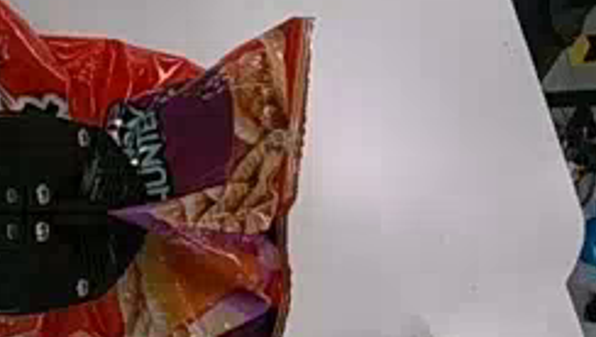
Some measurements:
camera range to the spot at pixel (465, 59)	18.5 in
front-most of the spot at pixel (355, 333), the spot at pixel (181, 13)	the spot at pixel (181, 13)
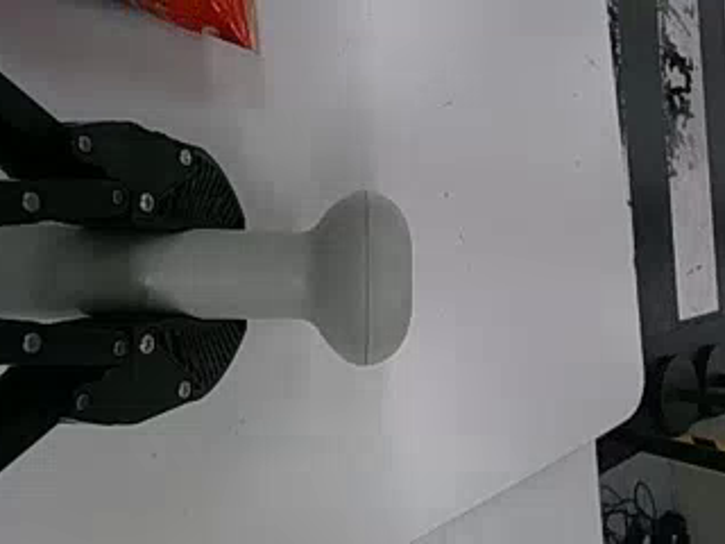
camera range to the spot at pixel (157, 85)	9.0 in
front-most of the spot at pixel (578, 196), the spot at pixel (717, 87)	the spot at pixel (578, 196)
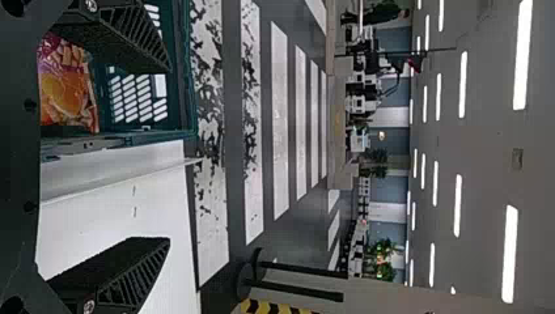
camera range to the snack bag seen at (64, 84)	13.0 in
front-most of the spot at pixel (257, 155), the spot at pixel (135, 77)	the spot at pixel (135, 77)
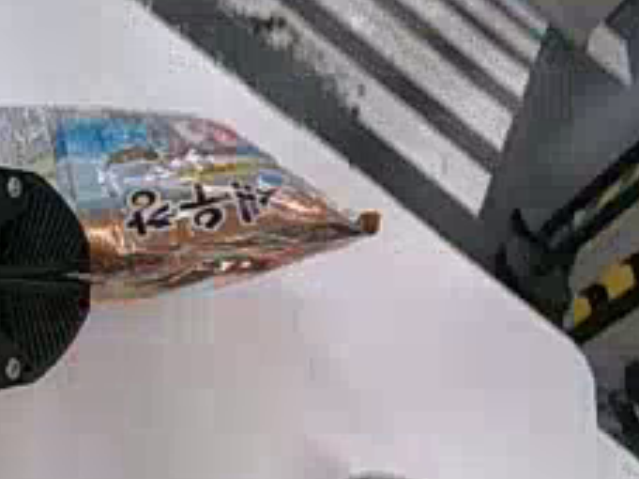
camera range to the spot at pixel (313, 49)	103.3 in
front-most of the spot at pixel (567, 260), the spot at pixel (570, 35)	the spot at pixel (567, 260)
